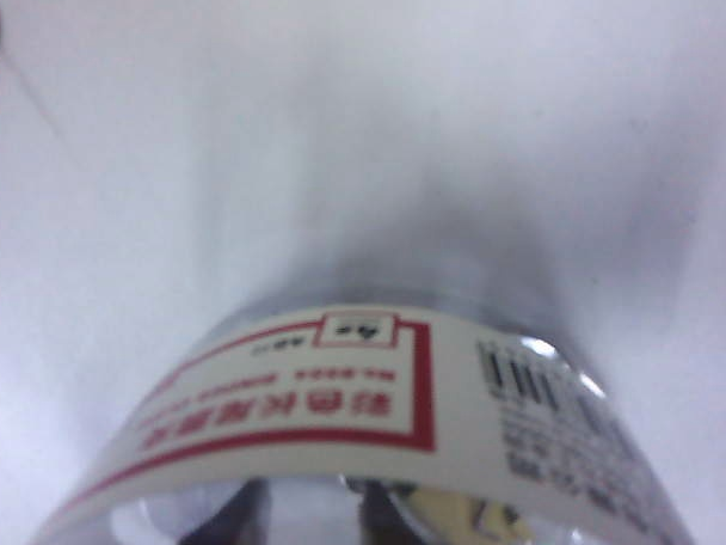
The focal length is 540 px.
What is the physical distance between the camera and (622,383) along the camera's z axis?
0.307 ft

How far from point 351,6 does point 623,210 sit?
0.166 ft

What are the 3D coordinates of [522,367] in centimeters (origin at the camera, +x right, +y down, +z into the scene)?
(2.0, 1.2, 6.8)

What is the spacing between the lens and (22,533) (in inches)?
4.82

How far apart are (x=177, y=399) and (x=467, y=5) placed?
0.065 metres

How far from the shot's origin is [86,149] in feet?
0.288

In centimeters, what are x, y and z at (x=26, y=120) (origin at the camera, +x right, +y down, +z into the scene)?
(-5.3, -2.4, 8.7)

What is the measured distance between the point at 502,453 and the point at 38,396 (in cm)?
9.5

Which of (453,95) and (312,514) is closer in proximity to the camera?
(453,95)

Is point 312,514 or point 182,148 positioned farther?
point 312,514

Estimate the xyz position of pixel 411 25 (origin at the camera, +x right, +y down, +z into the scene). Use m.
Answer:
(0.007, -0.035, 0.076)

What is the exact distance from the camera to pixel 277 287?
9.4 cm

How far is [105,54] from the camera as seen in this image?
0.269 ft

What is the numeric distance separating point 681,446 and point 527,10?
0.078 meters

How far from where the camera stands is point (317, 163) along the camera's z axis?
85 mm

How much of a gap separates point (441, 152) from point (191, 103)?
0.039 m

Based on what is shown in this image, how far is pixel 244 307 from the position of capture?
9.6 cm

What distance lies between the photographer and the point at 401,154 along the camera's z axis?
0.083 m

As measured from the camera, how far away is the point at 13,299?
0.099 metres

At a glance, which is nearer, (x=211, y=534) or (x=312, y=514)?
(x=211, y=534)

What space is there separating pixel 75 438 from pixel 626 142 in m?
0.114
